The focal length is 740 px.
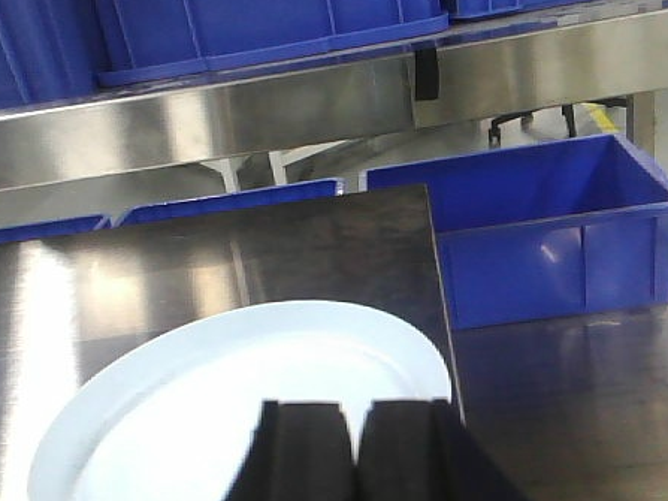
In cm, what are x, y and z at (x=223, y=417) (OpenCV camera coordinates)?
(-5.3, 8.0, 35.8)

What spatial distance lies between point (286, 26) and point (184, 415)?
430 millimetres

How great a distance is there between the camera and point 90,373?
1.393ft

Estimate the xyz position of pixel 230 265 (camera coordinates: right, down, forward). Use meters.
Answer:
(-0.073, 0.010, 0.529)

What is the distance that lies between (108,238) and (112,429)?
0.29 m

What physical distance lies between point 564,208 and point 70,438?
1160 mm

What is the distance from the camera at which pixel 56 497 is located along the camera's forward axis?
315 millimetres

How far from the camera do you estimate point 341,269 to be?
1.606 feet

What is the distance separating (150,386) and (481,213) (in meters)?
1.05

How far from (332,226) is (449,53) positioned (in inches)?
6.40

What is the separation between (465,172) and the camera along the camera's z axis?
4.355ft

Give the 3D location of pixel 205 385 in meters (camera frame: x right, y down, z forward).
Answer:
(-0.066, 0.069, 0.386)

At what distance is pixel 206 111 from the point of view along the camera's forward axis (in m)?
0.61

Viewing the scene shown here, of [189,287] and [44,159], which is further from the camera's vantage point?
[44,159]

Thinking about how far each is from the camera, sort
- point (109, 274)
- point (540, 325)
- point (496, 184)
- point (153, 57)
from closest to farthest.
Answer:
1. point (109, 274)
2. point (153, 57)
3. point (540, 325)
4. point (496, 184)

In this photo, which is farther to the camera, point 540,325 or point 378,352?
point 540,325

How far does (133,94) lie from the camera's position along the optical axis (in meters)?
0.63

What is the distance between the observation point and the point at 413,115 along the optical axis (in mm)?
594

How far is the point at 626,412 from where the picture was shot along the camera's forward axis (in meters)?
0.96

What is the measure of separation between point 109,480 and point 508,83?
1.361ft

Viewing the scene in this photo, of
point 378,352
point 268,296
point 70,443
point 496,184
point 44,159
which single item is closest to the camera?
point 70,443

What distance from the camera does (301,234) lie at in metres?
0.56

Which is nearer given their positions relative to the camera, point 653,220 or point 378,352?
point 378,352
